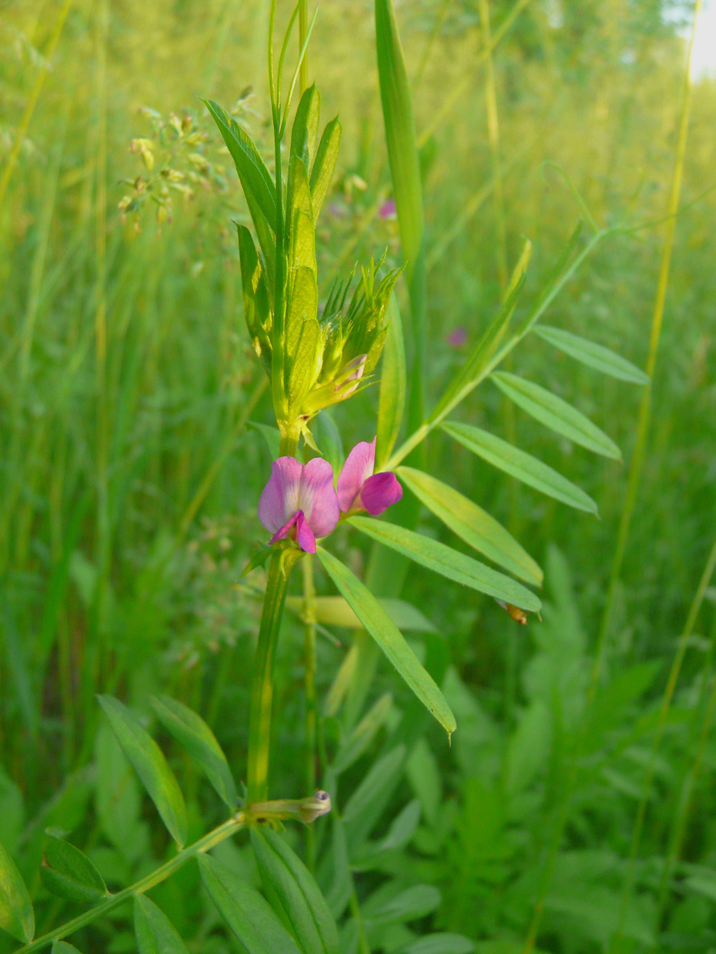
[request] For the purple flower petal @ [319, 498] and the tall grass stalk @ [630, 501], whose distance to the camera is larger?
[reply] The tall grass stalk
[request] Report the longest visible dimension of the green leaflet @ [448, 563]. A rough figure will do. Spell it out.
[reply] Three centimetres
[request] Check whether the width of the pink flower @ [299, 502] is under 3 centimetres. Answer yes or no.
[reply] Yes
